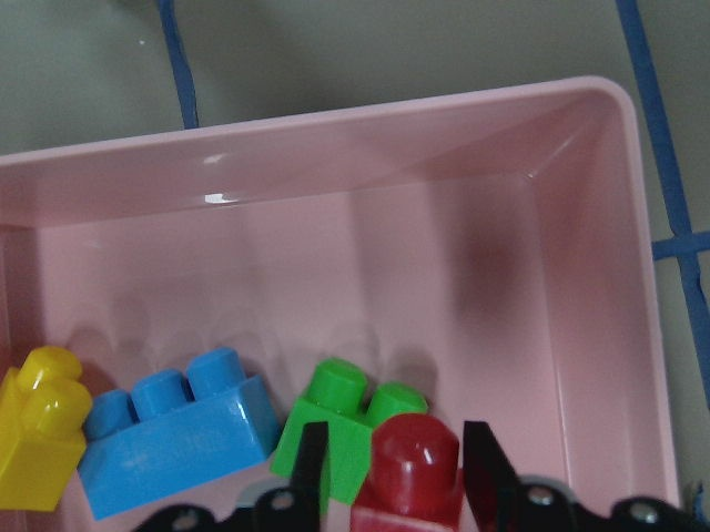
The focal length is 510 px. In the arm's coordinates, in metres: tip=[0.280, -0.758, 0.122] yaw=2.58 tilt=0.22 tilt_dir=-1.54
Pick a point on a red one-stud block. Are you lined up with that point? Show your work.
Red one-stud block: pixel (413, 470)
Where the gripper would land: (396, 455)
Error right in the picture: about 0.006 m
Error up in the picture: about -0.001 m
Picture right, in the arm's axes = (cos(yaw), sin(yaw)) = (cos(2.58), sin(2.58)) = (-0.846, 0.533)
Picture up, in the arm's axes = (-sin(yaw), cos(yaw)) = (-0.533, -0.846)
Move = error right * picture right + error up * picture up = 0.006 * (-0.846, 0.533) + (-0.001) * (-0.533, -0.846) = (-0.005, 0.004) m
New position = tip + move = (0.280, -0.758) + (-0.005, 0.004) = (0.275, -0.754) m
Length of the move = sqrt((-0.005)^2 + 0.004^2) = 0.006 m
Lined up (within 0.02 m)? 0.006 < 0.02, so yes
